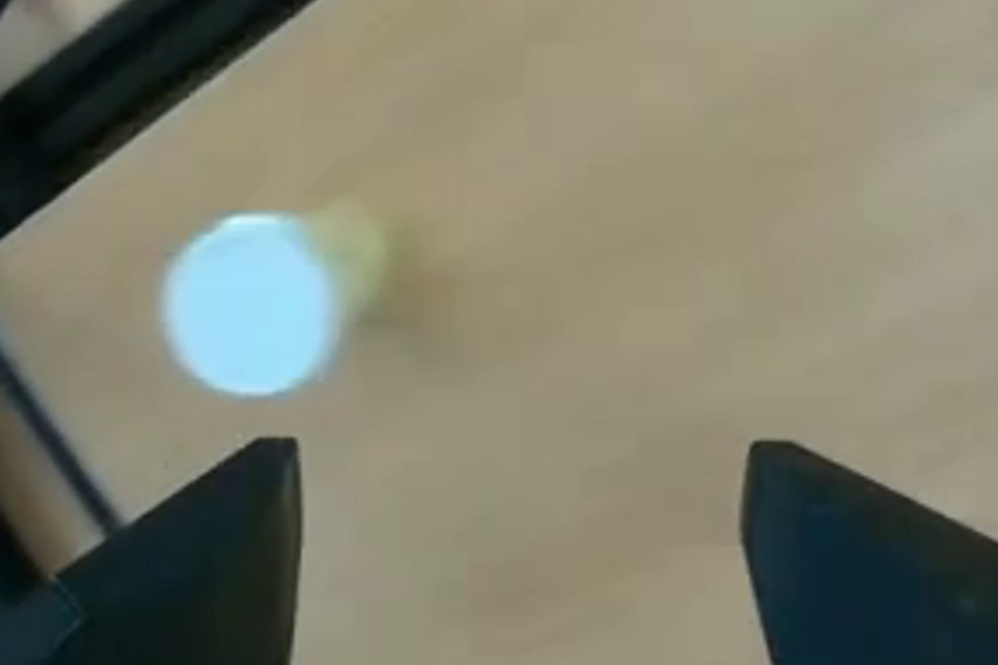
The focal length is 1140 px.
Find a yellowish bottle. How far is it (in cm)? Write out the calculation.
Pixel: (250, 306)
Edge pixels: (271, 215), (282, 393)
Span in pixels = sqrt((282 - 271)**2 + (393 - 215)**2) = 178 px
Actual span ~ 2.7 cm
Depth = focal length * actual span / span in pixels = 1140 * 2.7 / 178 = 17.3 cm
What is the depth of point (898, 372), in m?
0.216
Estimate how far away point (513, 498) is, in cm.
23.5
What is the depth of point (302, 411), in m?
0.240
